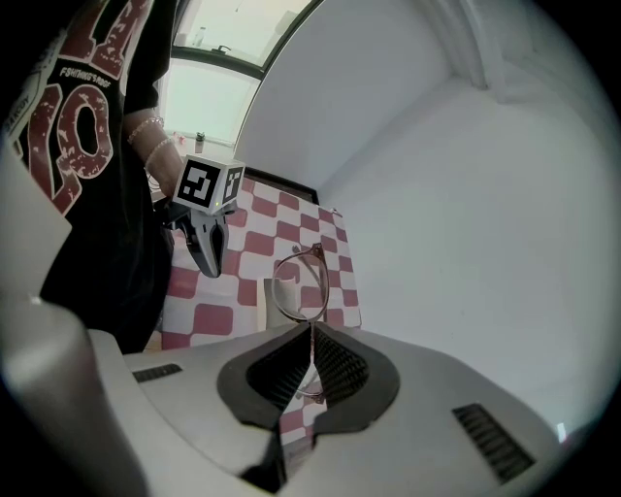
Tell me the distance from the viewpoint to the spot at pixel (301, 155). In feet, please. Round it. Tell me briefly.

Close to 4 ft.

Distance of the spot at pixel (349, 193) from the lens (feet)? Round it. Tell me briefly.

Maybe 4 ft.

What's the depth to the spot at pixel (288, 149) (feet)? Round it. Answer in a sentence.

It's roughly 4 ft from the lens.

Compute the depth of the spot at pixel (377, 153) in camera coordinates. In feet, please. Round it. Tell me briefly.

4 ft or so.

